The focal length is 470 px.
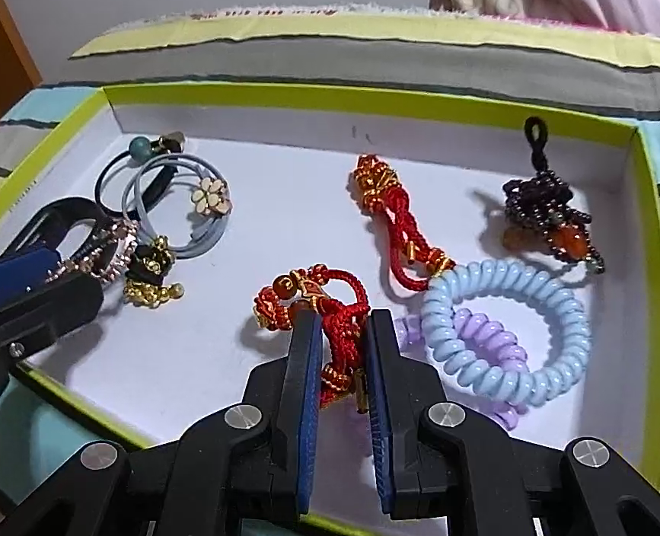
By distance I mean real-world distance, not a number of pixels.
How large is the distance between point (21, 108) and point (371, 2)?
1.047m

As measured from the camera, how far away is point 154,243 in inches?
7.02

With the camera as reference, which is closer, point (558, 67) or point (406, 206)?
point (406, 206)

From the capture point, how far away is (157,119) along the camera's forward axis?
238mm

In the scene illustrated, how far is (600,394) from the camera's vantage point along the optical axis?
0.400 feet

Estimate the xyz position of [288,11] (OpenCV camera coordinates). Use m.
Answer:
(-0.033, -0.195, 0.321)

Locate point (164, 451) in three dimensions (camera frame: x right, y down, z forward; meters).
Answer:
(-0.029, 0.034, 0.076)

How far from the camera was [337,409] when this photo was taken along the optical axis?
138 mm

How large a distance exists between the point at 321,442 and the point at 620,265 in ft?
0.380

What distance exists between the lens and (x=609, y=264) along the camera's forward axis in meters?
0.146

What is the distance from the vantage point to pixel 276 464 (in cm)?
7.3

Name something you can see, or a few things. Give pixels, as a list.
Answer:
- limp red cord bracelet (316, 306)

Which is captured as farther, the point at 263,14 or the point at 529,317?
the point at 263,14

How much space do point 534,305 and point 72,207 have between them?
0.665 feet

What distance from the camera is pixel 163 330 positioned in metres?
0.166

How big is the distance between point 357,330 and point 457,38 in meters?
0.215

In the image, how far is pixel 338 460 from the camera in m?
0.129

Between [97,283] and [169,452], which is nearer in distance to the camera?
[169,452]
